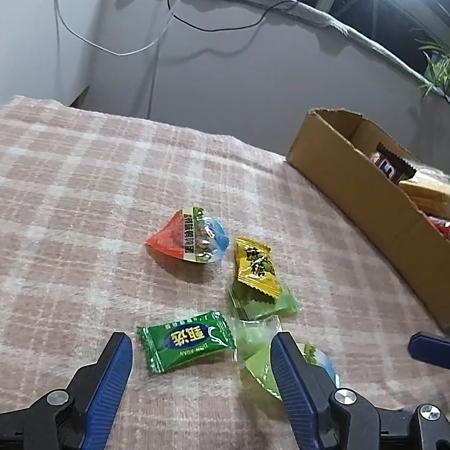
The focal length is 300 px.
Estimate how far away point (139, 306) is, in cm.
15.6
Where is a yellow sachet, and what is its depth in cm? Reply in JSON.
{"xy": [256, 268], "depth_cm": 18.5}
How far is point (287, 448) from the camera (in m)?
0.13
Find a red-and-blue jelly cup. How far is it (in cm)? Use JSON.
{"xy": [189, 236], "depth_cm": 17.7}
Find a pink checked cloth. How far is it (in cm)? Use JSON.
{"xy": [20, 239], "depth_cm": 15.7}
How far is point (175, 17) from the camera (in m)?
0.48
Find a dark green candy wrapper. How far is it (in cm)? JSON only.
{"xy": [187, 341], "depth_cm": 14.4}
